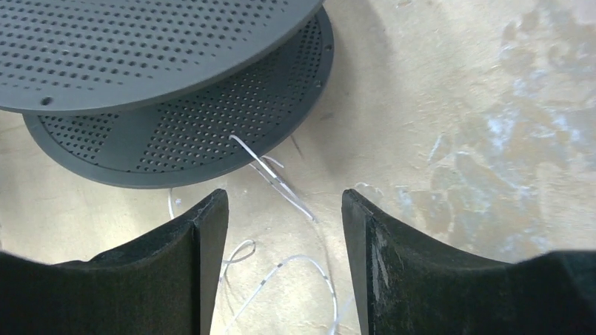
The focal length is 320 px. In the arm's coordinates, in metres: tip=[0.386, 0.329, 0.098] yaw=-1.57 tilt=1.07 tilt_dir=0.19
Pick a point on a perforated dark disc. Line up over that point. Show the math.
Perforated dark disc: pixel (89, 46)
Where the gripper would land: (321, 200)
Error right in the image ≈ -0.053 m
Error up in the image ≈ 0.050 m
Image right, in the arm's axes = (cos(yaw), sin(yaw)) = (cos(-1.57), sin(-1.57)) = (0.001, -1.000)
Image up, in the arm's axes = (-sin(yaw), cos(yaw)) = (1.000, 0.001)
Move = error right × image right + error up × image up = -0.053 × (0.001, -1.000) + 0.050 × (1.000, 0.001) = (0.050, 0.053) m
Target = tip + move = (0.386, 0.329) + (0.050, 0.053) = (0.436, 0.382) m
Length of the move = √(0.050² + 0.053²) = 0.073 m
Lined up already (within 0.02 m)? 0.073 ≥ 0.02, so no
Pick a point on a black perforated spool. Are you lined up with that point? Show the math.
Black perforated spool: pixel (161, 146)
Where the gripper would land: (321, 200)
Error right in the image ≈ -0.068 m
Error up in the image ≈ 0.026 m
Image right, in the arm's axes = (cos(yaw), sin(yaw)) = (cos(-1.57), sin(-1.57)) = (0.001, -1.000)
Image up, in the arm's axes = (-sin(yaw), cos(yaw)) = (1.000, 0.001)
Move = error right × image right + error up × image up = -0.068 × (0.001, -1.000) + 0.026 × (1.000, 0.001) = (0.026, 0.068) m
Target = tip + move = (0.386, 0.329) + (0.026, 0.068) = (0.412, 0.397) m
Length of the move = √(0.026² + 0.068²) = 0.073 m
Lined up (within 0.02 m)? 0.073 ≥ 0.02, so no
